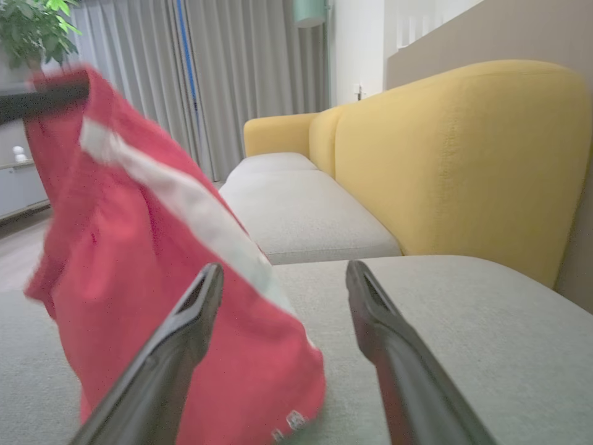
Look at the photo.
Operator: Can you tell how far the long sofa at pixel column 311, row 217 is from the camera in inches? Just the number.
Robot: 30.9
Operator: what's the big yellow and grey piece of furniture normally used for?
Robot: It's a sofa, normally used for sitting or lounging on.
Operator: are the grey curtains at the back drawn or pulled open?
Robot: mostly drawn
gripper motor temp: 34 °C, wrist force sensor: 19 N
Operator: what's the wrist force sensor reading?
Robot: The wrist force sensor reads 19 N.
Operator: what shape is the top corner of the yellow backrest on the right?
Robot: The top corner of the yellow backrest is rounded.
